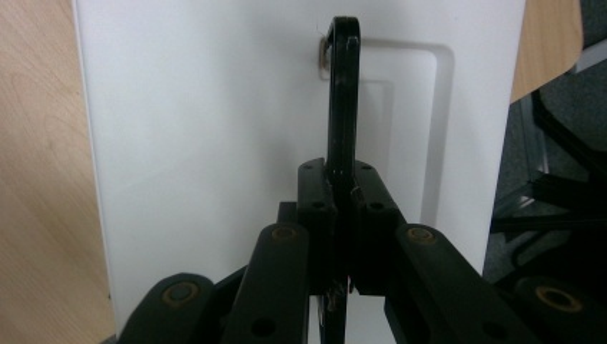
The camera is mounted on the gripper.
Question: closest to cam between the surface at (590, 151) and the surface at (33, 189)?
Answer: The surface at (33, 189)

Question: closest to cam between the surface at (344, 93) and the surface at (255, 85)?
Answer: The surface at (344, 93)

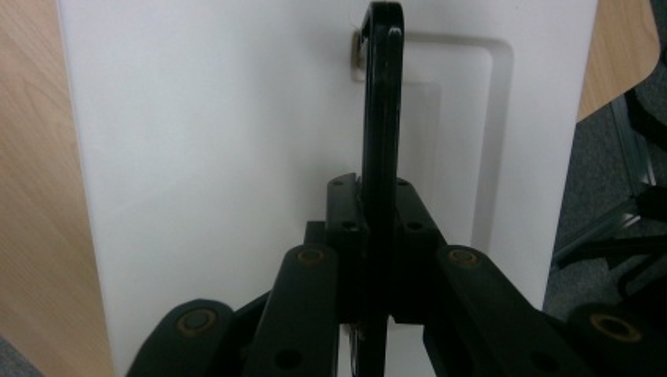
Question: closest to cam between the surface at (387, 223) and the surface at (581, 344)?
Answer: The surface at (581, 344)

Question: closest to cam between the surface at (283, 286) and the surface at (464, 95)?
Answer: The surface at (283, 286)

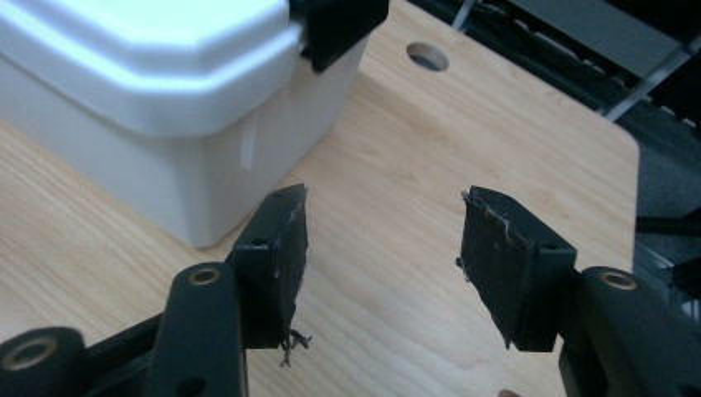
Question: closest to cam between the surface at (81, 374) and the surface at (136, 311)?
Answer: The surface at (81, 374)

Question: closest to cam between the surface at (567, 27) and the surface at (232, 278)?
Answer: The surface at (232, 278)

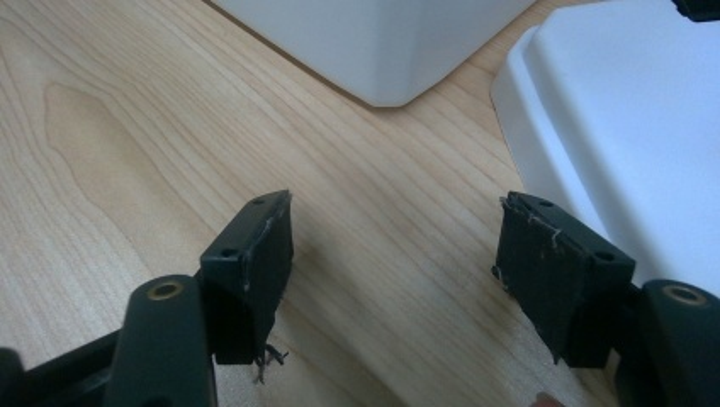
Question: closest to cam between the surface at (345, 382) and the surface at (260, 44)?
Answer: The surface at (345, 382)

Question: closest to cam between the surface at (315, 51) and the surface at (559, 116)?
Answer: The surface at (559, 116)

